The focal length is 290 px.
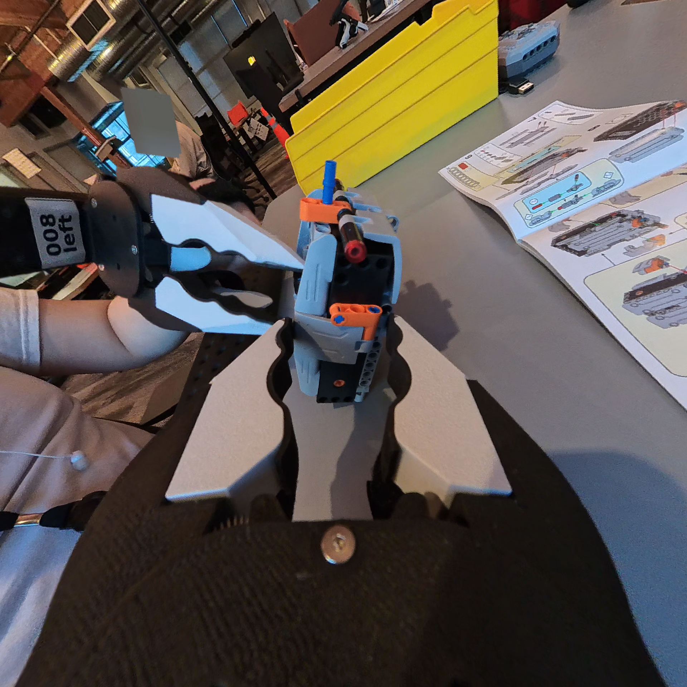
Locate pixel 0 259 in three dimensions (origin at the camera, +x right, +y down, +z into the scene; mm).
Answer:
(-177, -43, 149)

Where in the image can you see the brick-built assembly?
(345,297)

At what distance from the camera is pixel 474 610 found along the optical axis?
0.043 meters

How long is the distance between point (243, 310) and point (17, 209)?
12.6cm

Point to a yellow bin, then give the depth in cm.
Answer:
[401,111], 37.3 cm

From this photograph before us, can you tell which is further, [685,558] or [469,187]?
[469,187]

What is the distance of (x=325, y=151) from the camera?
1.287ft

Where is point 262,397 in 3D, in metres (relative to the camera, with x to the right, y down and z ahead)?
(-0.024, 0.016, 0.087)

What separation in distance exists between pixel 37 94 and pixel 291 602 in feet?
27.371

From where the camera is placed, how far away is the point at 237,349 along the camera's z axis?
0.276 metres

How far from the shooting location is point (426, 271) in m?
0.239

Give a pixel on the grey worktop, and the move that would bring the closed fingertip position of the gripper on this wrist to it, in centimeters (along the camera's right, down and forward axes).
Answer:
(520, 353), offset (9.9, 1.9, 0.5)

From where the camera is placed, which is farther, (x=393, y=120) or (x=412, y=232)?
(x=393, y=120)

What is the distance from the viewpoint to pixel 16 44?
4424mm

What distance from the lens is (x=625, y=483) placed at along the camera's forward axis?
0.356ft

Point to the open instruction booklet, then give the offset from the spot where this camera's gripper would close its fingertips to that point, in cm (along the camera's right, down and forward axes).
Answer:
(594, 223), offset (15.4, -6.0, 2.2)

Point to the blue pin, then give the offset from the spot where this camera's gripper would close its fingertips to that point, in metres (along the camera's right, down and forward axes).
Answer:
[329, 182], offset (-0.004, -0.055, -0.032)

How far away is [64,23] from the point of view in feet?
14.845

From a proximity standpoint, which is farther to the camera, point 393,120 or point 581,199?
point 393,120

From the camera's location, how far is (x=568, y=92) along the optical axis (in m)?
0.297

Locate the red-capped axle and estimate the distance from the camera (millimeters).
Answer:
(351, 243), 108 millimeters

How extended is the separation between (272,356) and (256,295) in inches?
4.53

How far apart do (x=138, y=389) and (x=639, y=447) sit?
2583mm
